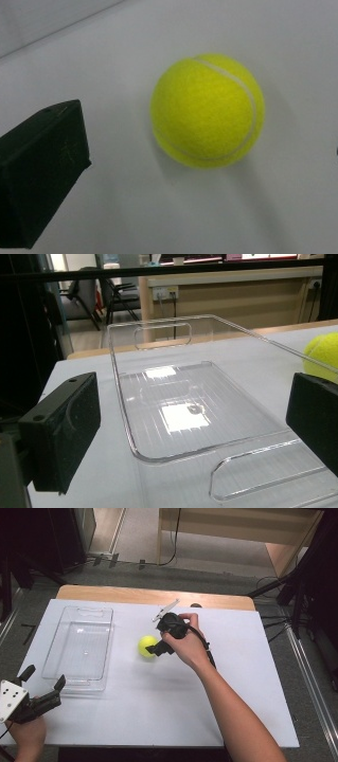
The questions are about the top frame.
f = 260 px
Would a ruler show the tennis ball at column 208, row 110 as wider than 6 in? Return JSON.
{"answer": false}

